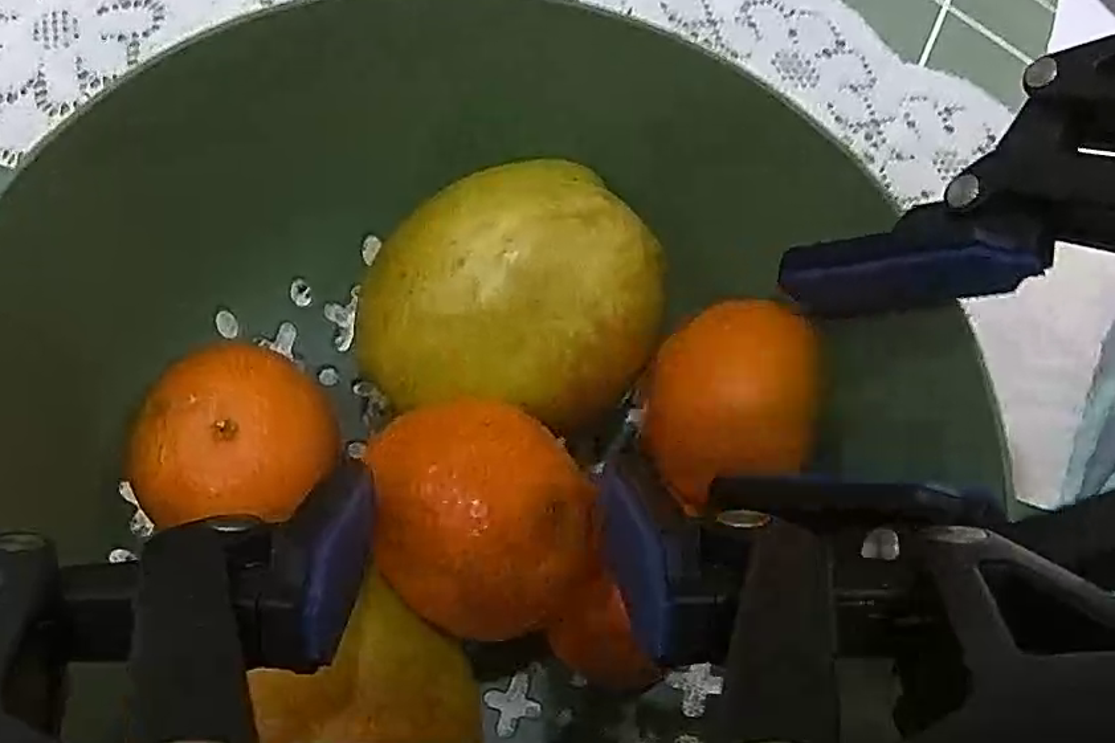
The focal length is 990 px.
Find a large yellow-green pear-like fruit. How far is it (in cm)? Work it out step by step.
Location: (513, 289)
Endpoints: (368, 271), (665, 309)
Apparent span = sqrt((665 - 368)^2 + (309 - 271)^2) = 299 px
True span: about 6.4 cm
Depth = focal length * true span / apparent span = 990 * 6.4 / 299 = 21.2 cm
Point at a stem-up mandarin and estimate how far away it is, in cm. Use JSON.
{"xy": [232, 435], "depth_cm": 19.2}
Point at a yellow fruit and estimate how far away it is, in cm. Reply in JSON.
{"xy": [404, 666], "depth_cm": 16.3}
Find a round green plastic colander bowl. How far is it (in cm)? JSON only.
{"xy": [245, 156], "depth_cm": 20.8}
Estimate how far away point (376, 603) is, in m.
0.168
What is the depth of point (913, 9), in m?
0.353
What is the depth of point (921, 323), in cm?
19.1
